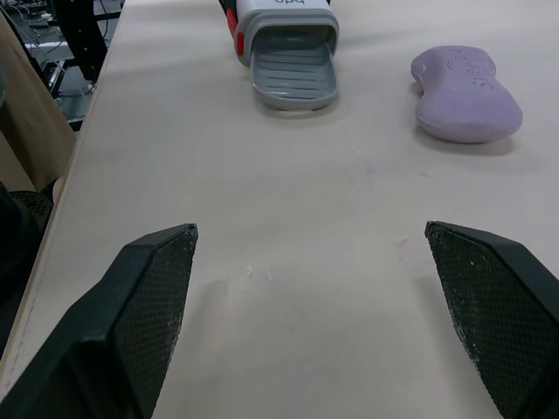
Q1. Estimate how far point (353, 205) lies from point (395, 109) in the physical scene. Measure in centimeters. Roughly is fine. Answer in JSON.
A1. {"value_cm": 9}

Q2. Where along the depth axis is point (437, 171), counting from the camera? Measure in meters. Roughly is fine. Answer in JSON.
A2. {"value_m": 0.17}

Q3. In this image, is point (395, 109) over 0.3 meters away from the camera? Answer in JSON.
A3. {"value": false}

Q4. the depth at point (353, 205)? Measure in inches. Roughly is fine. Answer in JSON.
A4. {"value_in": 6}

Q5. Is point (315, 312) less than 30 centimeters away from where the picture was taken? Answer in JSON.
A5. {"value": true}

